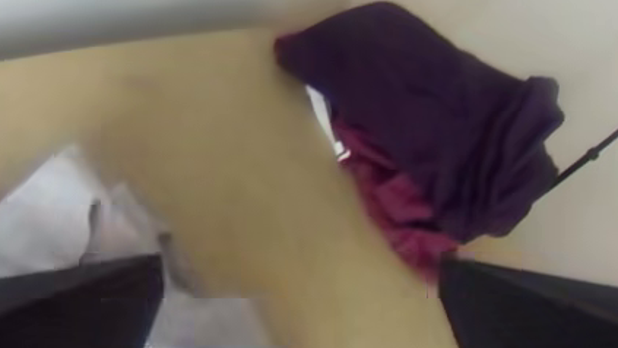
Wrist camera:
Q1. Camera distance of the point at <551, 22>, in mm?
A1. 1467

Q2. Tell me the distance between the camera and the point at <100, 323>. Use mm.
A2. 80

Q3. How far from the camera would you say the point at <130, 335> is, in mm?
A3. 93

